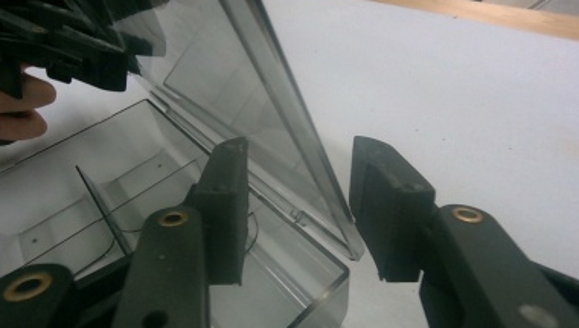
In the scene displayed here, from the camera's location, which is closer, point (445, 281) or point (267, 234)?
point (445, 281)

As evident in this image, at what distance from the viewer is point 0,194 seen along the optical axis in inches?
7.38

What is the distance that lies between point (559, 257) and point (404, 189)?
13.6 centimetres

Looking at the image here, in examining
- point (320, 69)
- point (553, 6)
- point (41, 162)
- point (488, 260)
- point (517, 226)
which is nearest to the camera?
point (488, 260)

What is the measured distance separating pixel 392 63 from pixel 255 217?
0.650 feet

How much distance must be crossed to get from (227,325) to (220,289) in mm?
19

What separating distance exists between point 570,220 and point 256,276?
0.524 ft

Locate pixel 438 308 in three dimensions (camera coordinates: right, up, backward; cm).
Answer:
(2.9, -2.9, -6.6)

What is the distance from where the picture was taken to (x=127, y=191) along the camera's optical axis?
0.727ft

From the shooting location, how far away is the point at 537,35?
30.3 centimetres

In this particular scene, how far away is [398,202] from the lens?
0.241 feet

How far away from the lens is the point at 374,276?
160 mm

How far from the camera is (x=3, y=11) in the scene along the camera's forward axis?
180 mm

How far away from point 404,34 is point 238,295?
300 mm

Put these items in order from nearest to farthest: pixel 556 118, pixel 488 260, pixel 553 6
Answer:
pixel 488 260
pixel 556 118
pixel 553 6

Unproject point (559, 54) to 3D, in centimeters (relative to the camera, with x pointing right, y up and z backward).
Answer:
(22.0, 8.9, -27.8)

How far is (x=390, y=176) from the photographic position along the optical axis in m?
0.078

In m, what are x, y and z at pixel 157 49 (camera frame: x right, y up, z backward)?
(-0.066, 0.057, -0.164)

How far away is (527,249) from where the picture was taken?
16.1 centimetres

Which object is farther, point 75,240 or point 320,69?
point 320,69

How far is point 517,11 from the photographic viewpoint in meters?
0.386

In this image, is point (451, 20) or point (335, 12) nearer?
point (451, 20)

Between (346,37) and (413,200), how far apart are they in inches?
12.35
